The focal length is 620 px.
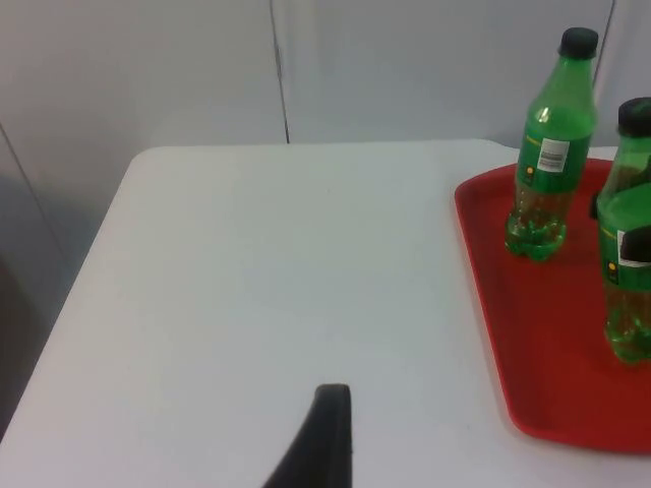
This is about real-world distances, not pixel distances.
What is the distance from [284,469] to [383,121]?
784mm

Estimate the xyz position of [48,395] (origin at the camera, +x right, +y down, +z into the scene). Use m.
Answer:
(-0.255, 0.128, 0.572)

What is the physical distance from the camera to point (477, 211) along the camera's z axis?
73.4cm

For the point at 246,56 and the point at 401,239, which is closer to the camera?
the point at 401,239

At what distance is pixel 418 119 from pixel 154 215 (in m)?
0.364

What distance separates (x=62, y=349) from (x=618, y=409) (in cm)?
51.1

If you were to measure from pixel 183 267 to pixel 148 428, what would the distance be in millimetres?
202

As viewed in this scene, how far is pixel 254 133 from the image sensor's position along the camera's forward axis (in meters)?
0.855

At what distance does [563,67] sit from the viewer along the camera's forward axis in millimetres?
539

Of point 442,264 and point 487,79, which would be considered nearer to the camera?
point 442,264

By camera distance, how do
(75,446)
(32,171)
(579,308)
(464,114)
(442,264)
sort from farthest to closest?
(32,171) > (464,114) > (442,264) > (579,308) > (75,446)

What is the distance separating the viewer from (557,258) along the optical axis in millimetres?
666

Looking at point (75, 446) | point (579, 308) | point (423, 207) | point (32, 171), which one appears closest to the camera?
point (75, 446)

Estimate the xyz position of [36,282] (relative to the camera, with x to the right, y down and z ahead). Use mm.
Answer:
(-501, 46, 1076)

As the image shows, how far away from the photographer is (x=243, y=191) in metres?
0.789

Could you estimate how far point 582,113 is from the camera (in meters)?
0.551

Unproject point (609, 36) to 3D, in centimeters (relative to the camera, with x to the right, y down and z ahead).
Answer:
(33.4, -26.1, 75.0)

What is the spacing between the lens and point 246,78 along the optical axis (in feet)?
2.612

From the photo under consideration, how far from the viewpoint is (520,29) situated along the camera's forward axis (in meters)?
0.745

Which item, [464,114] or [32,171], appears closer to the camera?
[464,114]

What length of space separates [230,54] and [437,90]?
0.265 m

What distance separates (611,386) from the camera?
54.4 centimetres

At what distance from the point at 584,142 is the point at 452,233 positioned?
18.5cm
